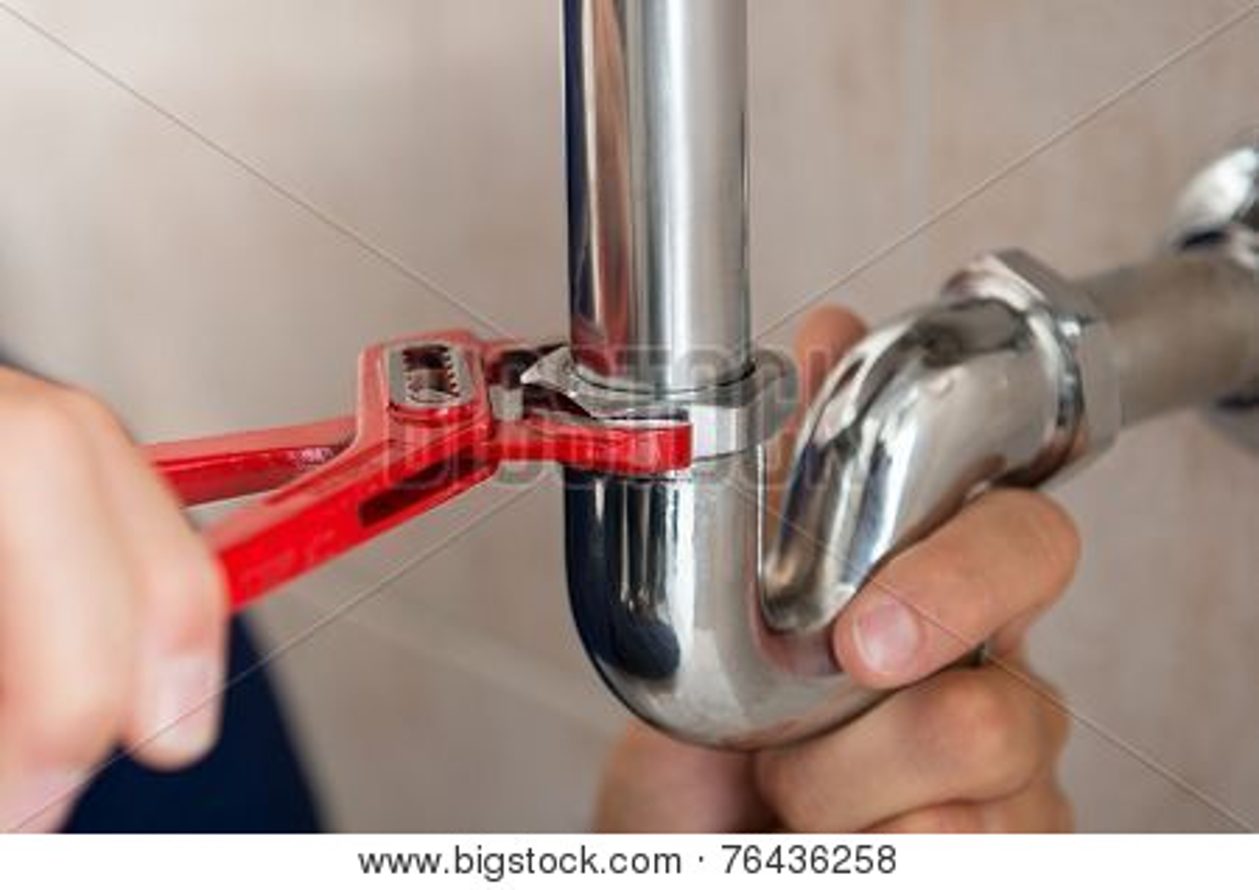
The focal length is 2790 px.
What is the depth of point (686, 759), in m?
0.63
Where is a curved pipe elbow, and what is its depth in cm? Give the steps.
Location: (829, 541)
Endpoints: (611, 681), (1053, 334)
Size in pixels = √((1053 − 611)² + (681 − 334)²) = 562 px
Real size ≈ 10.5 cm
Distance = focal length × real size ÷ size in pixels = 2790 × 10.5 ÷ 562 = 52.1 cm
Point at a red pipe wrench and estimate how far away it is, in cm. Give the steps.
Location: (393, 454)
Endpoints: (186, 499), (689, 426)
Size in pixels = √((689 − 186)² + (499 − 426)²) = 508 px
Real size ≈ 8.5 cm
Distance = focal length × real size ÷ size in pixels = 2790 × 8.5 ÷ 508 = 46.7 cm
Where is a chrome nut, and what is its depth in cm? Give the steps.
Location: (700, 407)
Endpoints: (521, 382), (793, 410)
Size in pixels = √((793 − 521)² + (410 − 382)²) = 273 px
Real size ≈ 4.8 cm
Distance = focal length × real size ÷ size in pixels = 2790 × 4.8 ÷ 273 = 49.1 cm
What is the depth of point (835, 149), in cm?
66.8
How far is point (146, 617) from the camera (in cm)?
37.9
